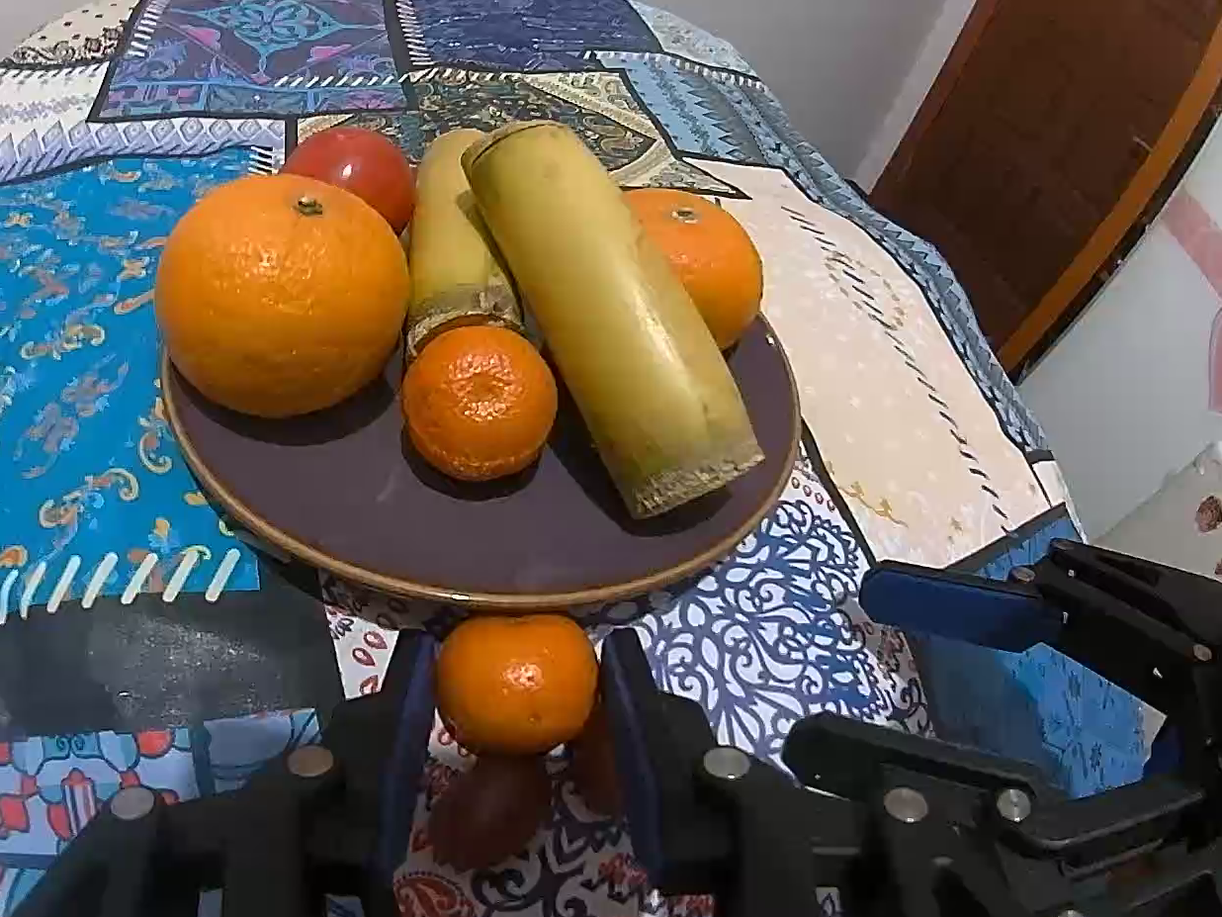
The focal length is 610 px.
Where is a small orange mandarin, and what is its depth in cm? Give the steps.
Position in the image: (517, 679)
Opposite edges: (516, 616), (516, 754)
Size in pixels = 754 − 616 = 138 px
True size ≈ 2.7 cm
Depth = focal length × true size ÷ size in pixels = 610 × 2.7 ÷ 138 = 11.9 cm
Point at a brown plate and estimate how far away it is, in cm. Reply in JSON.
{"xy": [335, 487], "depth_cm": 14.2}
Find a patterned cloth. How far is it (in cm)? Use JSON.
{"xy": [72, 156], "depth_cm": 21.7}
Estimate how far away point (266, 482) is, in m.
0.131
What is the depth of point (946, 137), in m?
1.363
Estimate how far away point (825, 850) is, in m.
0.061
